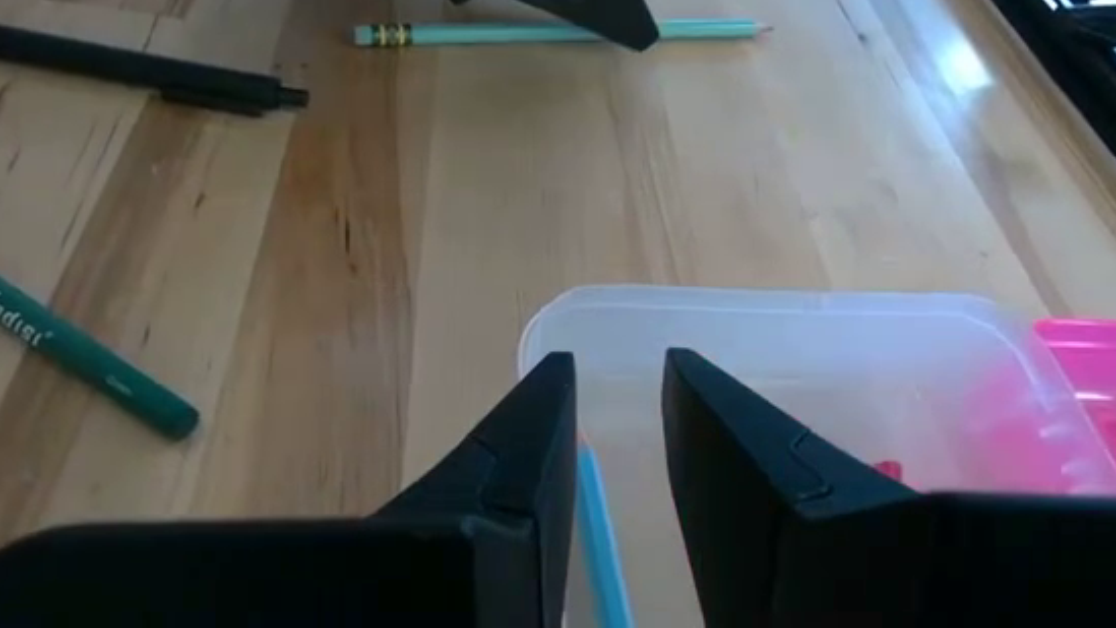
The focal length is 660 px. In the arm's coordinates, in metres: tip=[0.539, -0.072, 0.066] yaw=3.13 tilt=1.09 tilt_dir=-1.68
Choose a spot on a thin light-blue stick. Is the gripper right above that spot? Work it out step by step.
Thin light-blue stick: at (598, 531)
Spot straight below the gripper: (547, 513)
Error right in the image ≈ 0.011 m
Error up in the image ≈ -0.005 m
Image right, in the arm's axes = (cos(yaw), sin(yaw)) = (cos(3.13), sin(3.13)) = (-1.000, 0.012)
Image up, in the arm's axes = (-sin(yaw), cos(yaw)) = (-0.012, -1.000)
Move = error right × image right + error up × image up = 0.011 × (-1.000, 0.012) + (-0.005) × (-0.012, -1.000) = (-0.011, 0.005) m
Target = tip + move = (0.539, -0.072) + (-0.011, 0.005) = (0.528, -0.067) m
Distance to move = √((-0.011)² + 0.005²) = 0.012 m
Lined up (within 0.02 m)? 0.012 < 0.02, so yes
